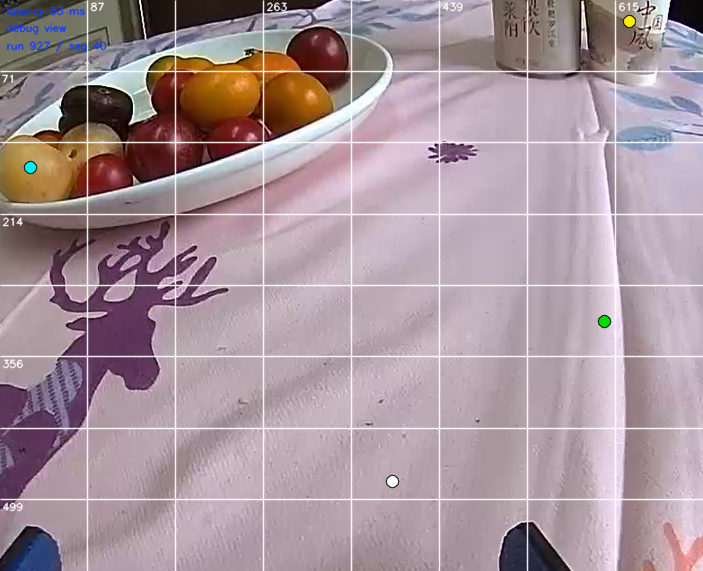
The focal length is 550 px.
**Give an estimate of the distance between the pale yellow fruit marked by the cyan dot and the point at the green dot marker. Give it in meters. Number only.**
0.252

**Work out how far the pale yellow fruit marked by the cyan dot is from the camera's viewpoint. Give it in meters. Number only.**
0.228

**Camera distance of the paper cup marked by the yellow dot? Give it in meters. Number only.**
0.309

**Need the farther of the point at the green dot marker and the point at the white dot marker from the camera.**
point at the green dot marker

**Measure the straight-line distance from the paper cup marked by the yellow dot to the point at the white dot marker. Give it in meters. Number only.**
0.338

